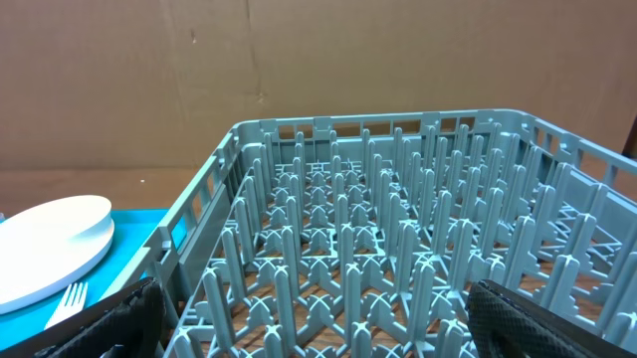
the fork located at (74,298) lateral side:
Left.
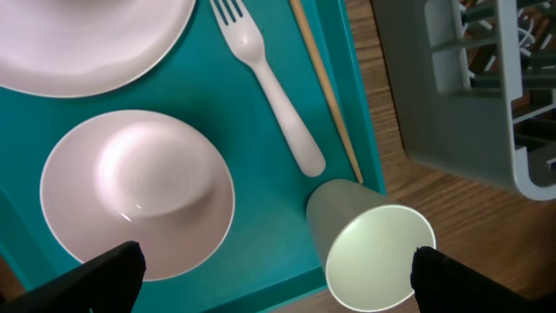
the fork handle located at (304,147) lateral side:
Right.
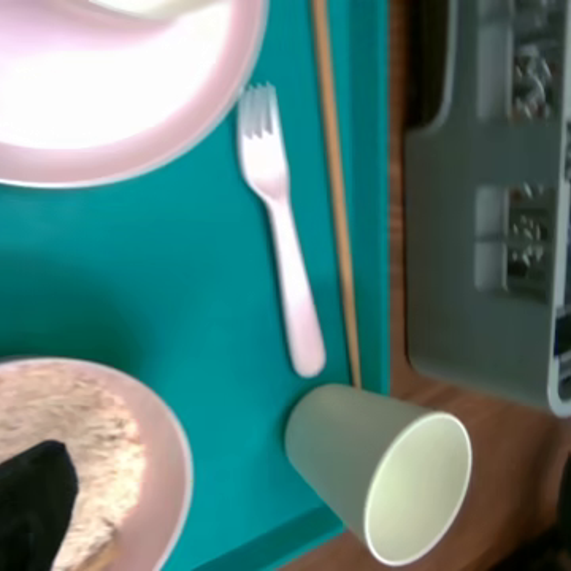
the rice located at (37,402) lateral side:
Left.
